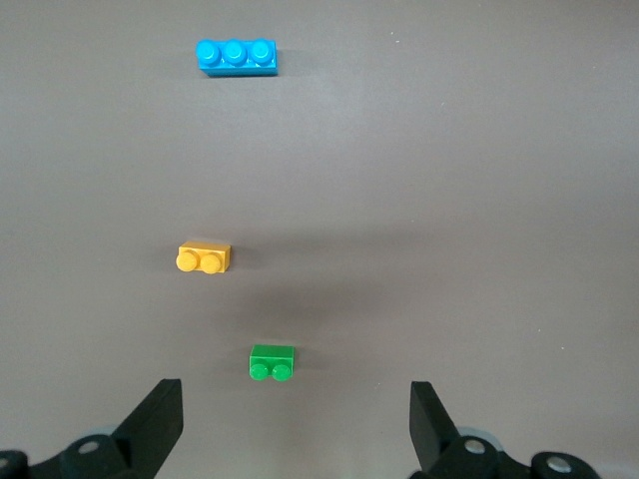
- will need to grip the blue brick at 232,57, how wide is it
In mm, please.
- approx. 43 mm
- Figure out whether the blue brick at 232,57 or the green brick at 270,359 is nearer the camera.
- the blue brick
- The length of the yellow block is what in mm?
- approx. 66 mm
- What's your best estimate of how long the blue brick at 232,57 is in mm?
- approx. 93 mm
